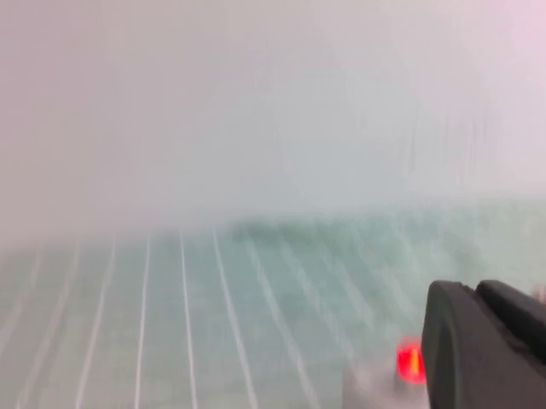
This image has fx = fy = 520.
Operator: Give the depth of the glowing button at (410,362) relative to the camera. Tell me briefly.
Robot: Depth: 13.1 inches.
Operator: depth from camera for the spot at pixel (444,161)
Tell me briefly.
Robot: Estimated at 32.1 inches.
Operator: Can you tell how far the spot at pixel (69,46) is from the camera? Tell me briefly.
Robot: Roughly 24.8 inches.
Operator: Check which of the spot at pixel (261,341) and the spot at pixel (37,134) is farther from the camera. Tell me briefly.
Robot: Looks like the spot at pixel (37,134).
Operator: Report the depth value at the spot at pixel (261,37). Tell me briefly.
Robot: Somewhere near 26.4 inches.
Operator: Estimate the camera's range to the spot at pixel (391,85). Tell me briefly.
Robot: Looks like 29.2 inches.
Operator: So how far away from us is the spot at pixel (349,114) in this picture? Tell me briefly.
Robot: Around 29.5 inches.
